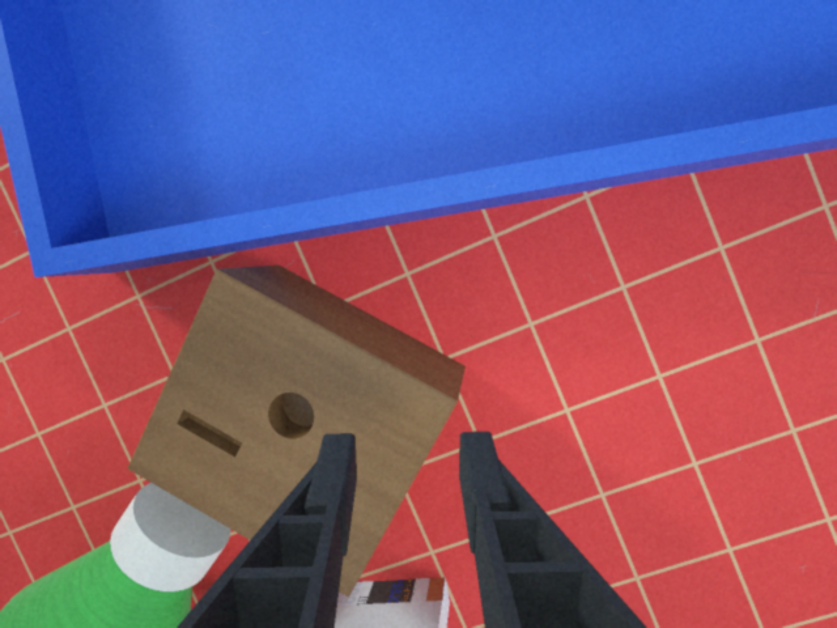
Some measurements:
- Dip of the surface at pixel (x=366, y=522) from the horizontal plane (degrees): 0
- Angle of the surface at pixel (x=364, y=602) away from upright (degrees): 0
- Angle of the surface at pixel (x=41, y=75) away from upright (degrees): 0
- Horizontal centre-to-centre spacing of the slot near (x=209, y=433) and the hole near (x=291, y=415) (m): 0.023
